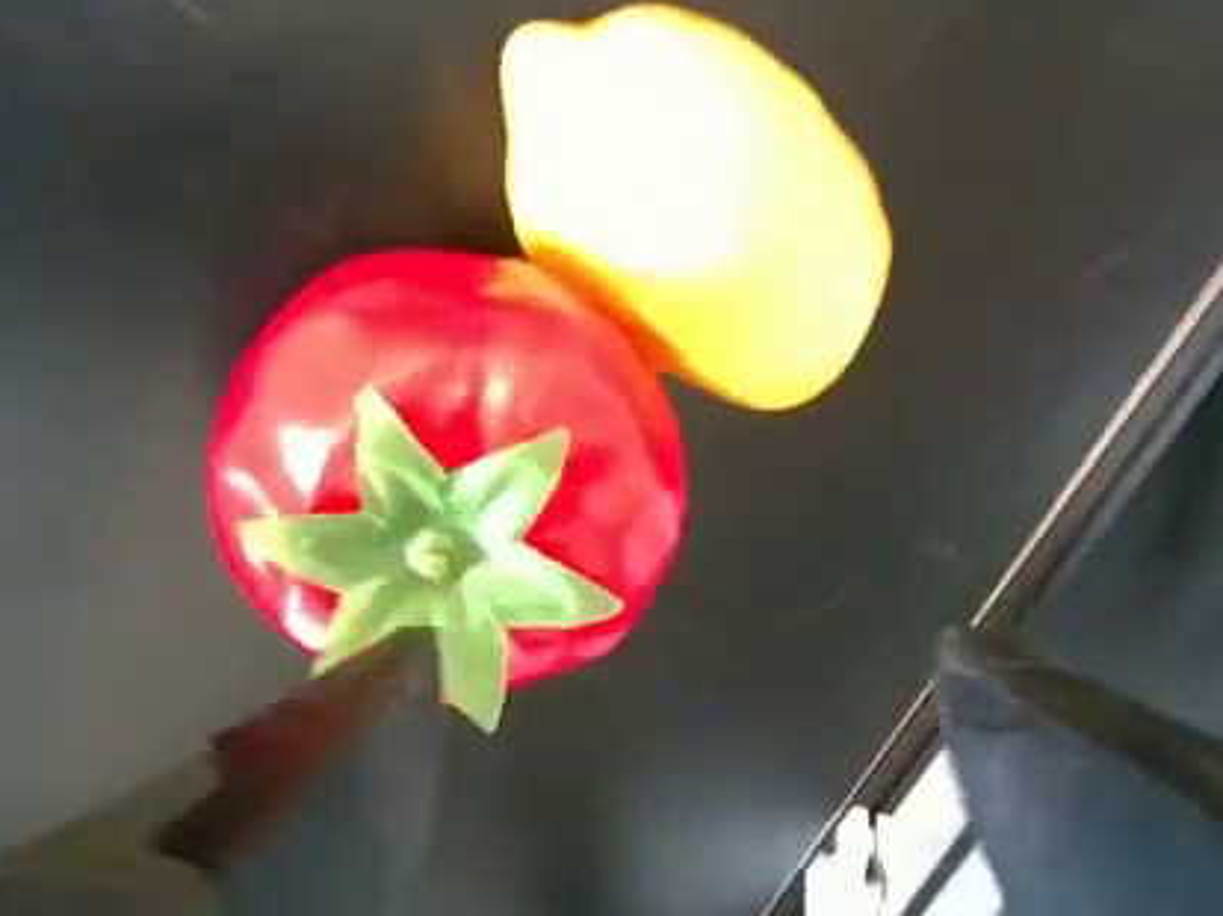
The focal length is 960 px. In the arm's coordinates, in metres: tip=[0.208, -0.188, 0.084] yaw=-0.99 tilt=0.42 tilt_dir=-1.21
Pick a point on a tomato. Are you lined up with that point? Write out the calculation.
Tomato: at (474, 527)
Going straight down, the gripper lands at: (588, 547)
Offset right in the image ≈ -0.018 m
Offset up in the image ≈ 0.008 m
Image right, in the arm's axes = (cos(yaw), sin(yaw)) = (cos(-0.99), sin(-0.99)) = (0.549, -0.836)
Image up, in the arm's axes = (-sin(yaw), cos(yaw)) = (0.836, 0.549)
Move = offset right * image right + offset up * image up = -0.018 * (0.549, -0.836) + 0.008 * (0.836, 0.549) = (-0.003, 0.019) m
Goal = tip + move = (0.208, -0.188) + (-0.003, 0.019) = (0.205, -0.169) m
Distance to move = sqrt((-0.003)^2 + 0.019^2) = 0.019 m
Lined up (within 0.02 m)? 0.019 < 0.02, so yes
